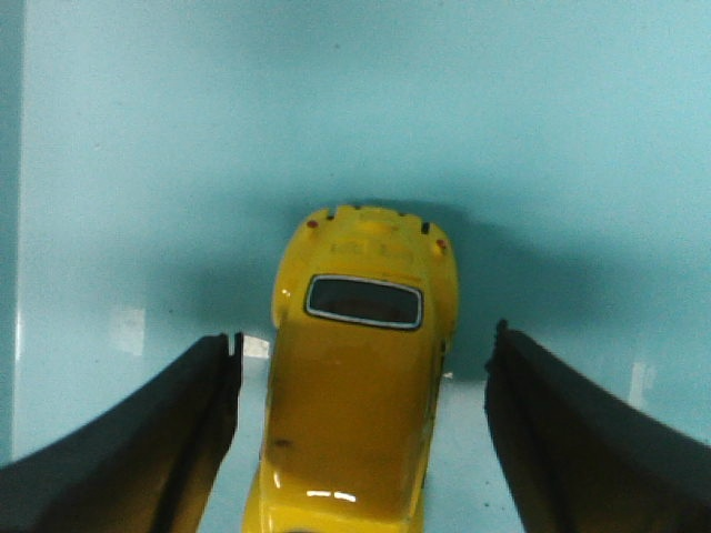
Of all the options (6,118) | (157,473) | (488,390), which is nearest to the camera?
(157,473)

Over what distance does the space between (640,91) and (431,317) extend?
0.296 feet

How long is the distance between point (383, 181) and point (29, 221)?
10.4cm

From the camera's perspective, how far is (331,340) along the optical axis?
0.370 ft

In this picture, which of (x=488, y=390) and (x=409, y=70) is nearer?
(x=488, y=390)

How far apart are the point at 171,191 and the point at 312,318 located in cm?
7.2

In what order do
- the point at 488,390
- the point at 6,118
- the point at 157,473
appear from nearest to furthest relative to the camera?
the point at 157,473, the point at 488,390, the point at 6,118

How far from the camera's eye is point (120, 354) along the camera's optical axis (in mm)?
166

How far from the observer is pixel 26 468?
66mm

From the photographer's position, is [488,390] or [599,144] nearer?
[488,390]

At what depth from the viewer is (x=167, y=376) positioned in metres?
0.094

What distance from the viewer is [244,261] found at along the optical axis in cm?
16.2

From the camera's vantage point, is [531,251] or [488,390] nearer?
[488,390]

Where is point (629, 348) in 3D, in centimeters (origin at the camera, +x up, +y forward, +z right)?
(-3.1, 15.8, 7.8)

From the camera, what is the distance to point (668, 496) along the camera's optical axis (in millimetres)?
61

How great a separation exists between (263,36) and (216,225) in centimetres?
5.6

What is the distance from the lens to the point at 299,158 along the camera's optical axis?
0.158 meters

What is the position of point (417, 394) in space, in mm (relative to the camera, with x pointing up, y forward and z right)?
(-31, 112, 12)

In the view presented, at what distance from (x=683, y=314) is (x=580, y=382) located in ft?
0.282

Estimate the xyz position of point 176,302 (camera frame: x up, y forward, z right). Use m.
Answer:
(-0.018, 0.164, -0.054)

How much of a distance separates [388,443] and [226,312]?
72 millimetres

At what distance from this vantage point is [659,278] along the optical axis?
6.12 inches

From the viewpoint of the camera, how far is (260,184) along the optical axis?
0.160 m
